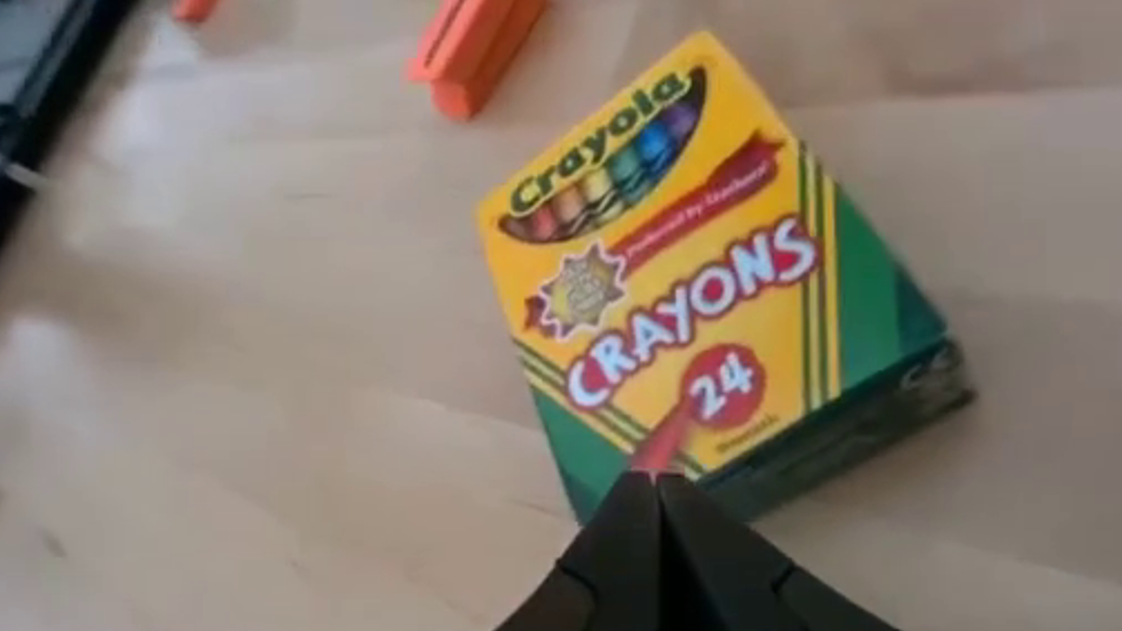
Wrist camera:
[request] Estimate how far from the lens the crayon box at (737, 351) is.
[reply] 13 centimeters
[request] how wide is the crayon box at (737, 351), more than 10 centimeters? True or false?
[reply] False
